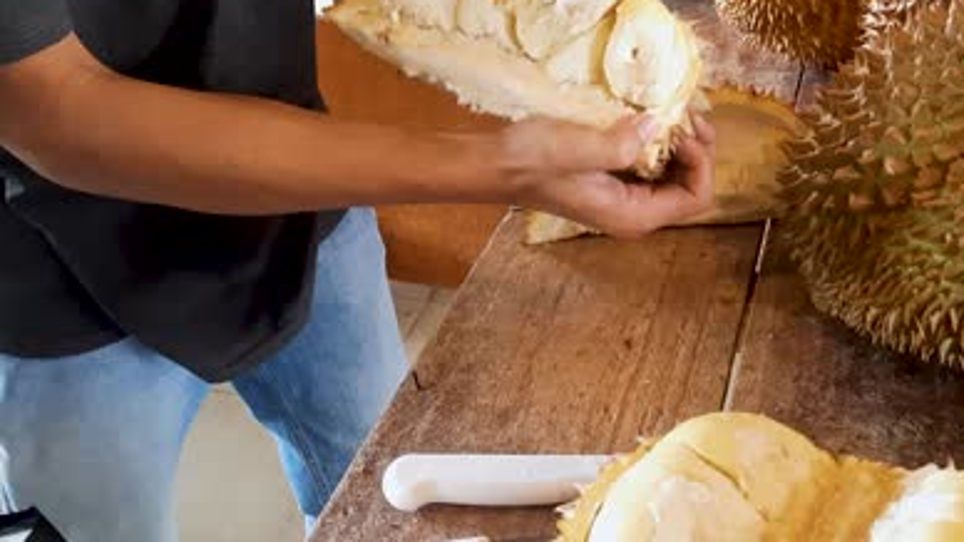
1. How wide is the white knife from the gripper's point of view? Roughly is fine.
Approximately 3cm.
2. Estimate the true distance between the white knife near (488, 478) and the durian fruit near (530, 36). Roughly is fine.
Approximately 29cm.
